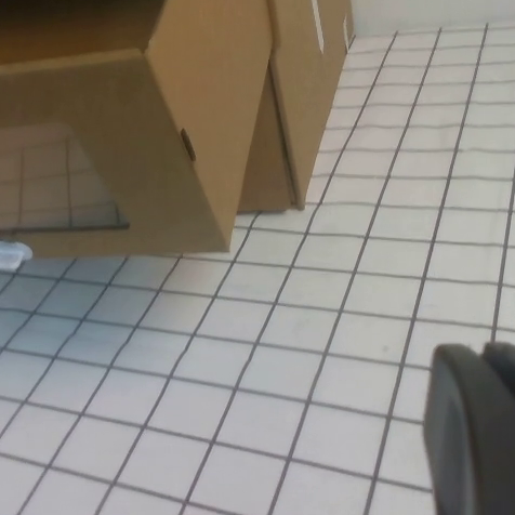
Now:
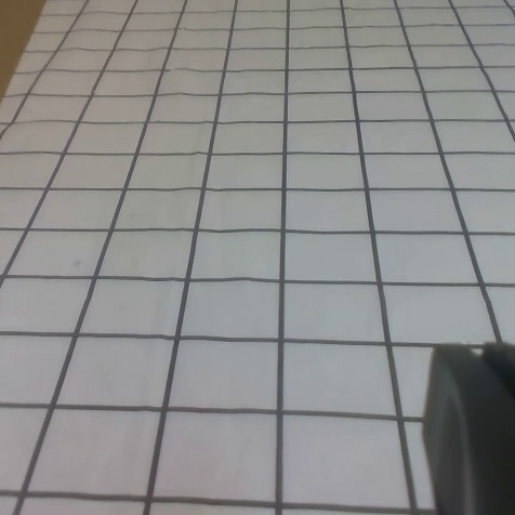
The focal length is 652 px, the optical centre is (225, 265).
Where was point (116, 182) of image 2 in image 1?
[415, 270]
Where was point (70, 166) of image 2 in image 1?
[373, 250]
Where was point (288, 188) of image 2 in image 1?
out of view
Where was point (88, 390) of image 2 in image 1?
[403, 471]
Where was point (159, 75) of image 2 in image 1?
[452, 155]
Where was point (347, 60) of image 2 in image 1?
out of view
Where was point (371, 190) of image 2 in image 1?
out of view
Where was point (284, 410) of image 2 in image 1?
out of view
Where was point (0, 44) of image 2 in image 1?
[312, 133]
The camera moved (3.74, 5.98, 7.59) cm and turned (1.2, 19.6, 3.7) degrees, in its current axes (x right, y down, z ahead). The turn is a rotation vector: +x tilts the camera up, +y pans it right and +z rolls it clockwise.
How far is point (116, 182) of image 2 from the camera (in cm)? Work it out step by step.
Same point in image 1: (415, 270)
Lens distortion: small
Corrected for the turn = (415, 270) rotated by (-1.2, -19.6, -3.7) degrees = (187, 279)
Parallax in y = 279 − 182 = 97 px
Pixels from centre = 279 − 265 = 14 px
Depth = (focal length × move down − pixels from centre × move ahead) / parallax = (652 × 5.98 − 14 × 7.59) / 97 = (3898.96 − 106.26) / 97 = 3792.7 / 97 = 39.1 cm
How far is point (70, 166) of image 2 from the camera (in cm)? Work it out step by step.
Same point in image 1: (373, 250)
Lens distortion: small
Corrected for the turn = (373, 250) rotated by (-1.2, -19.6, -3.7) degrees = (146, 262)
Parallax in y = 262 − 166 = 96 px
Pixels from centre = 262 − 265 = -3 px
Depth = (focal length × move down − pixels from centre × move ahead) / parallax = (652 × 5.98 − (-3) × 7.59) / 96 = (3898.96 − (-22.77)) / 96 = 3921.73 / 96 = 40.9 cm
